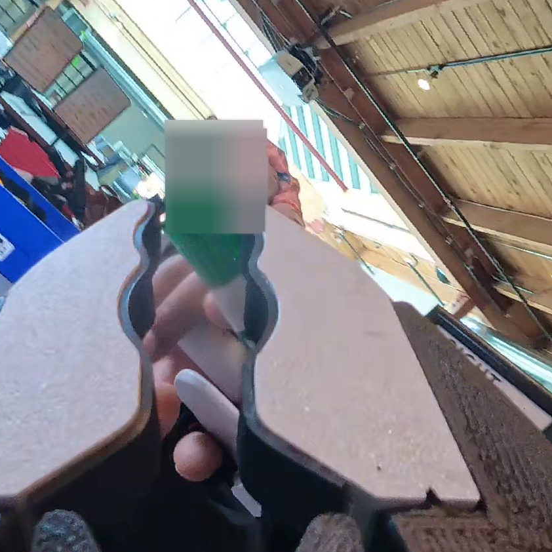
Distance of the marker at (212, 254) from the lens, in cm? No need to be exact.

The camera is 13 cm from the marker at (212, 254).

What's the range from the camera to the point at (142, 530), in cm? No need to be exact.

Estimated at 23 cm.

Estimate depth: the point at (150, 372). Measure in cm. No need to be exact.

The depth is 8 cm.

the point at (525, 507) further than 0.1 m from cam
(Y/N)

N

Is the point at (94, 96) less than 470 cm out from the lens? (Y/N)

Y

